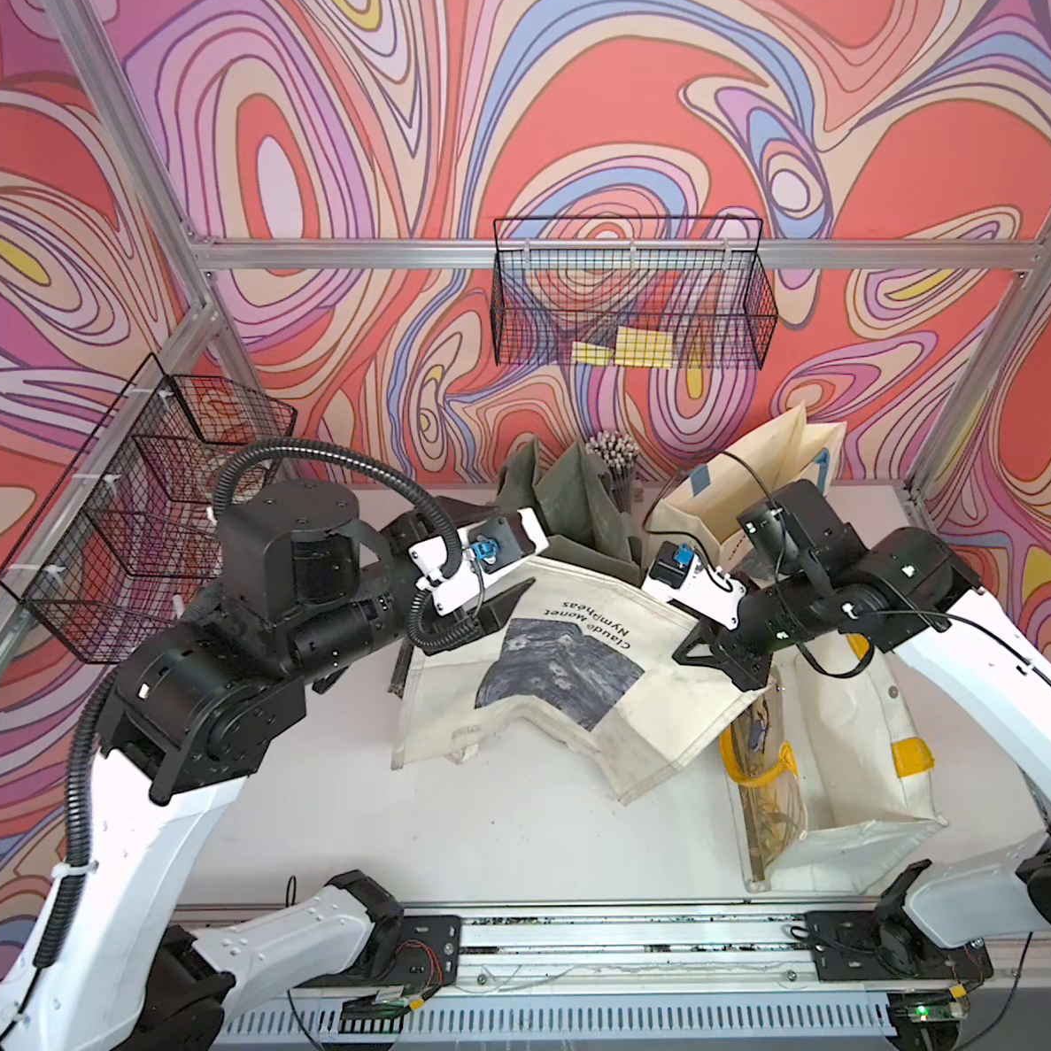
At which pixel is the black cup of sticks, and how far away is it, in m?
(614, 452), 1.019 m
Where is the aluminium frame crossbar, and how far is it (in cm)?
(504, 257), 89.7 cm
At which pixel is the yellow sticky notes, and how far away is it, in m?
(637, 346), 0.937 m
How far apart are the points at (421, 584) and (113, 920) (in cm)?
23.6
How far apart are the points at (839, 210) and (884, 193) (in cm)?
5.6
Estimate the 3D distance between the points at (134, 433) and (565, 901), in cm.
76.1
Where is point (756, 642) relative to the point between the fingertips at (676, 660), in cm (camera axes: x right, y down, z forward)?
5.7, -3.2, -9.7
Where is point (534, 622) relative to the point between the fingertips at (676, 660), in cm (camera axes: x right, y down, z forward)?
-14.7, -3.8, 0.1
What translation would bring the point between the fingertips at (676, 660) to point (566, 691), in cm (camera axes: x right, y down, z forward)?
-11.6, 5.5, 10.4
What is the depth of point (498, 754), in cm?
90.9
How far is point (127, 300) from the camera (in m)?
0.80
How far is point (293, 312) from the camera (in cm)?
99.3
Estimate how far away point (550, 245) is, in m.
0.92
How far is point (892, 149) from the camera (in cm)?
84.2
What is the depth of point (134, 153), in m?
0.79
